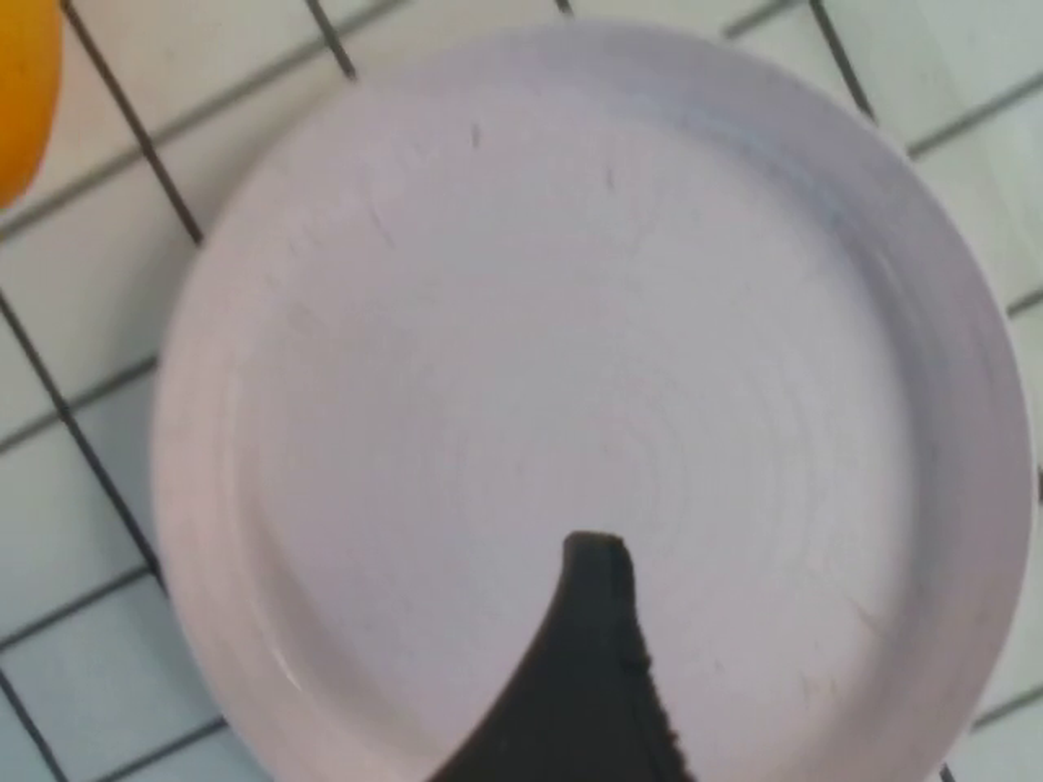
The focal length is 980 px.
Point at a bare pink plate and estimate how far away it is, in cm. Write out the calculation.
Position in the image: (571, 325)
Edge pixels: (157, 401), (1022, 401)
Size in the image = 1022 - 157 = 865 px
True size ≈ 19.8 cm
Depth = focal length * true size / size in the image = 980 * 19.8 / 865 = 22.4 cm
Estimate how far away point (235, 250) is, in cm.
22.3
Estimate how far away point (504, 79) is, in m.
0.22
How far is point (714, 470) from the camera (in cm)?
23.8
